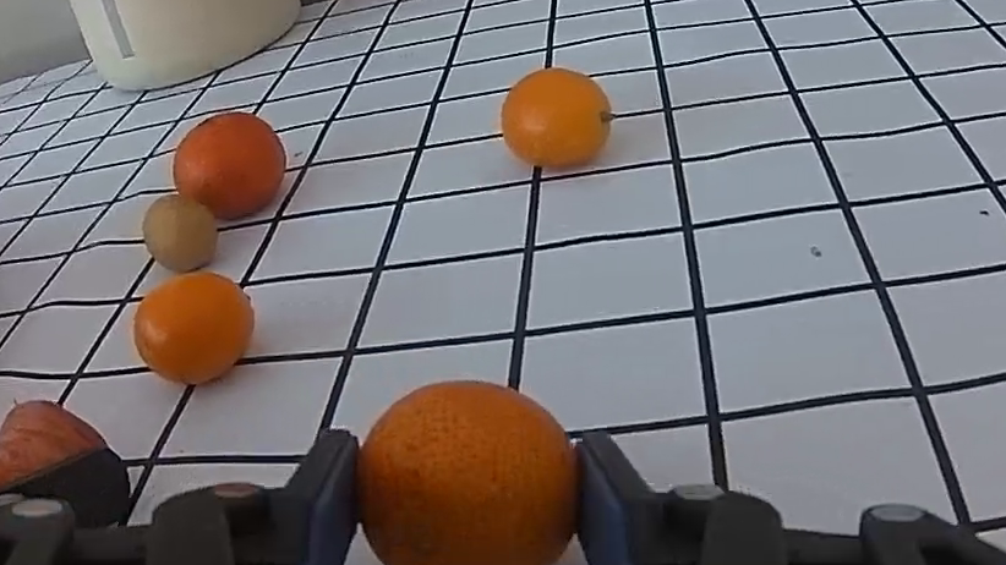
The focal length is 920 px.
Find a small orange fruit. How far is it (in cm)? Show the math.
Location: (193, 325)
Edge pixels: (155, 289), (231, 365)
Span in pixels = √((231 - 155)² + (365 - 289)²) = 107 px
True span ≈ 3.0 cm
Depth = focal length × true span / span in pixels = 920 × 3.0 / 107 = 25.8 cm
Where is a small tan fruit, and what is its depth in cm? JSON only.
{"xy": [180, 231], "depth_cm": 29.5}
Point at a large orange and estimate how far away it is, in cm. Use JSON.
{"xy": [465, 468], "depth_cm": 12.1}
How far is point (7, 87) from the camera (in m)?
0.608
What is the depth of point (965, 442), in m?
0.166
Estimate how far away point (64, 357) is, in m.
0.280
